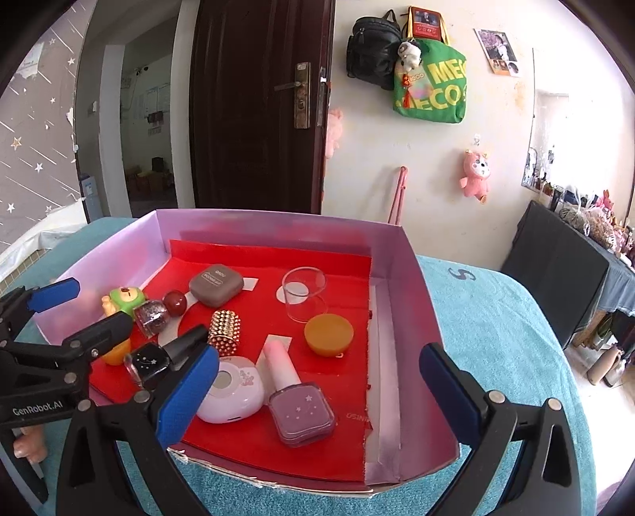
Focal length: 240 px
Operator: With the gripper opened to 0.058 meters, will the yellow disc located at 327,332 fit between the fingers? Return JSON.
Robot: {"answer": true}
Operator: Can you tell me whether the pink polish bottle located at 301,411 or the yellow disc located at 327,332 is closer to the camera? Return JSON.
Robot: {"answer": "pink polish bottle"}
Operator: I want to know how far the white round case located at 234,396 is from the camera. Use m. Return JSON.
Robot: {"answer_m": 0.123}
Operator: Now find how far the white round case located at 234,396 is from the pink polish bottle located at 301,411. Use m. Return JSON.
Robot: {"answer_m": 0.039}
